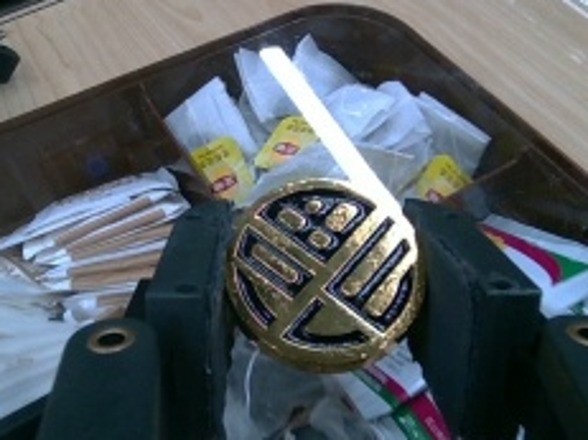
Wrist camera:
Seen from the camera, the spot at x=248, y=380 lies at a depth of 0.18 meters.
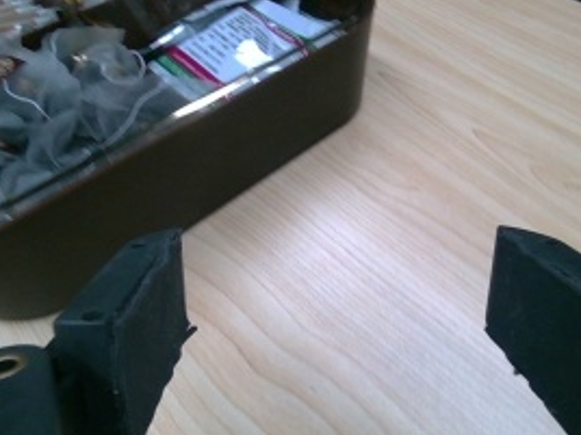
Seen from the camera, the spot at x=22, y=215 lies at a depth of 0.17 meters.
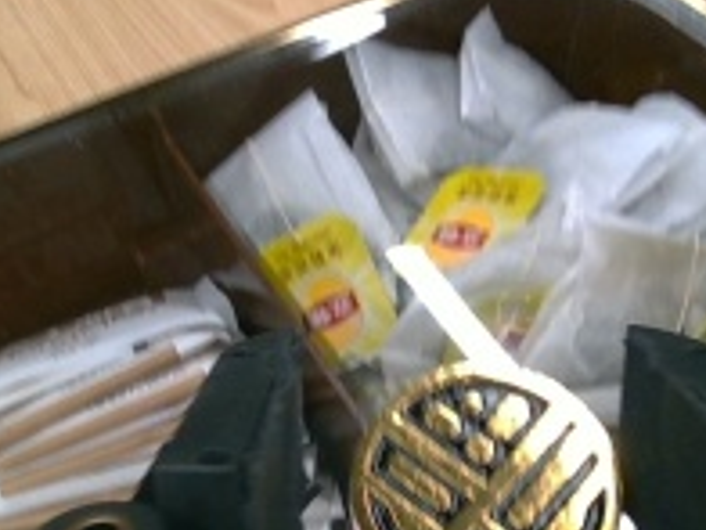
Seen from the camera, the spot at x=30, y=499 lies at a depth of 0.14 meters.
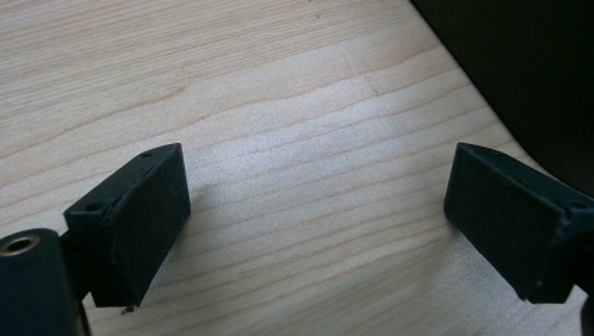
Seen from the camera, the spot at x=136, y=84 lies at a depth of 0.12 meters.
